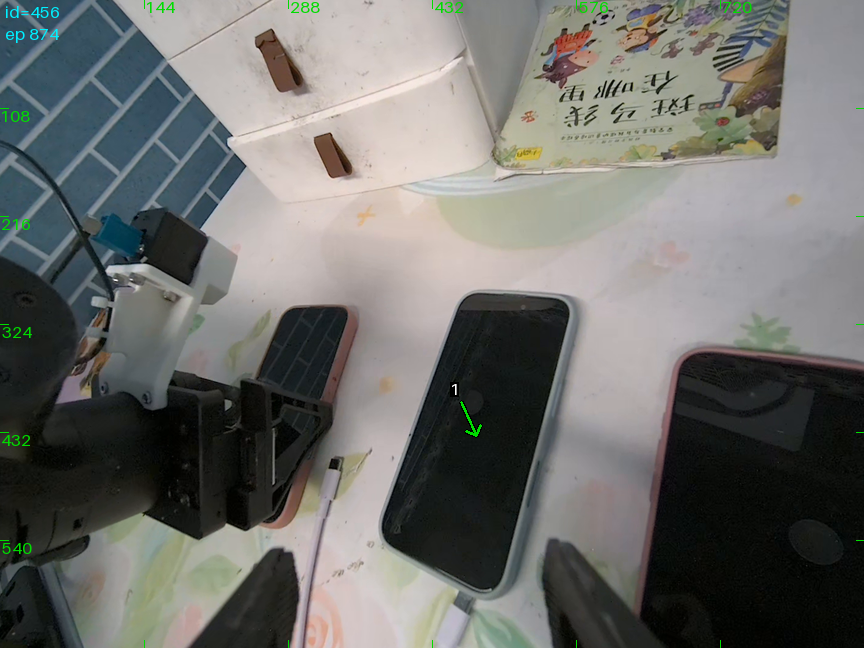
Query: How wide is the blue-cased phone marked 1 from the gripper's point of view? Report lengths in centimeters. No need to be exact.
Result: 7 centimeters
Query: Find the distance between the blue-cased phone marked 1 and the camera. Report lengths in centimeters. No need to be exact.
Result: 22 centimeters
